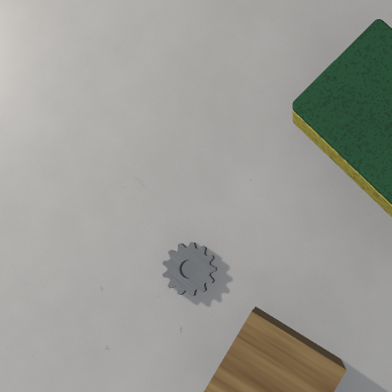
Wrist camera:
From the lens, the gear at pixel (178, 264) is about 30.6 cm away.
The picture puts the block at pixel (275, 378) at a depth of 27.0 cm.
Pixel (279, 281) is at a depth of 30.6 cm.
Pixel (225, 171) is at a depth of 31.5 cm.
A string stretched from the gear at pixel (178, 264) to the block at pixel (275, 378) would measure 7.1 cm.
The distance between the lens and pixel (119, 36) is 33.1 cm.
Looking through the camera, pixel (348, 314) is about 29.9 cm away.
